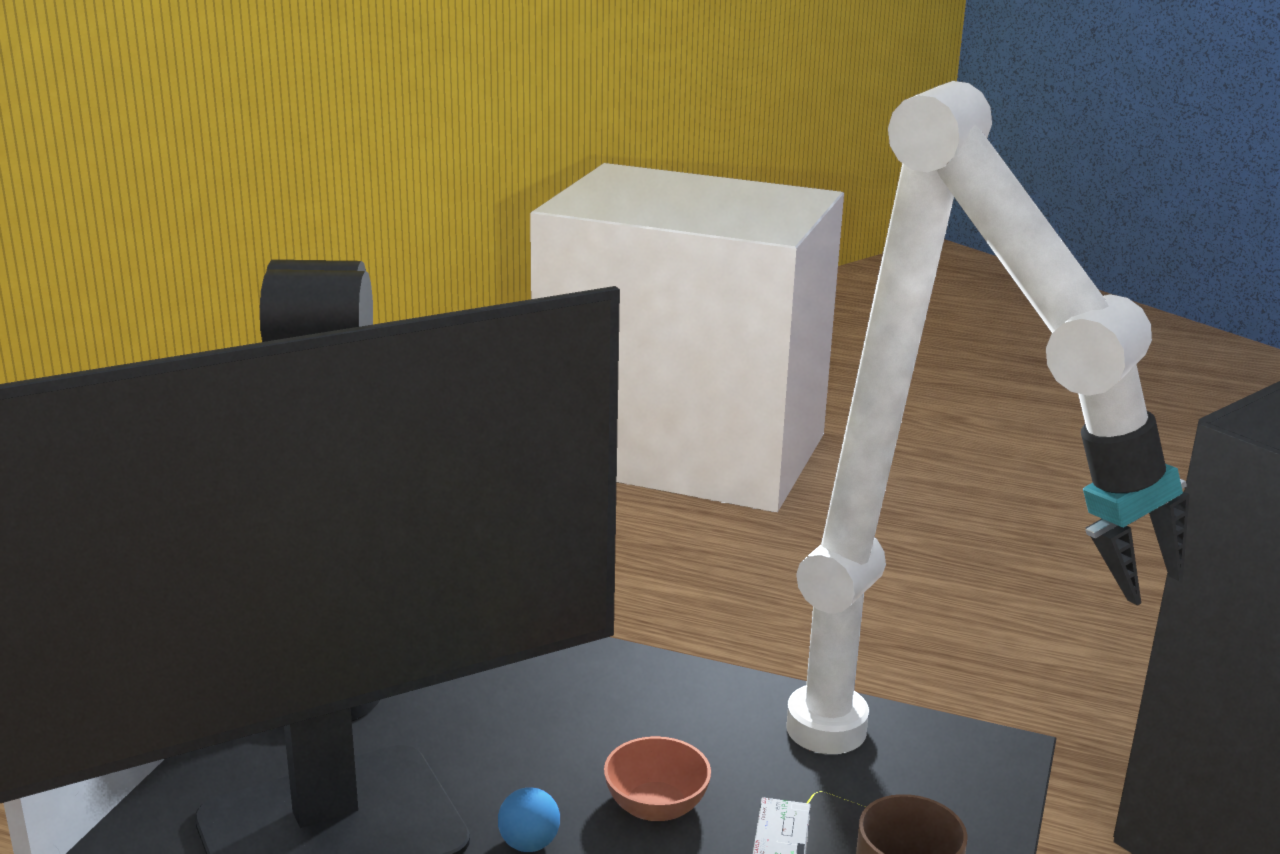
Checking: how far is the bowl at (657, 777) from the spot at (45, 631)?
Answer: The actual distance between the bowl at (657, 777) and the spot at (45, 631) is close to 0.58 m.
Find the depth of the bowl at (657, 777).
Answer: The distance between the lens and the bowl at (657, 777) is 1.42 m.
Determine whether the ball at (528, 819) is located at a distance greater than 3 m from the camera.
Answer: no
distance camera the spot at (275, 802)
Answer: Seen from the camera, the spot at (275, 802) lies at a depth of 1.37 m.
What depth would a depth sensor at the camera report for the spot at (636, 30)?
Answer: Measured from the camera, the spot at (636, 30) is 4.22 m away.
Compute the depth of the spot at (228, 454) in camera coordinates.
Answer: In this image, the depth of the spot at (228, 454) is roughly 1.15 m.
Camera-to-spot at (574, 200) range?
Answer: The spot at (574, 200) has a depth from the camera of 3.51 m.
I'd like to know how much farther the spot at (904, 587) is than the spot at (675, 749) from where the camera is.
Answer: The spot at (904, 587) sits deeper in the scene than the spot at (675, 749), by 1.81 m.
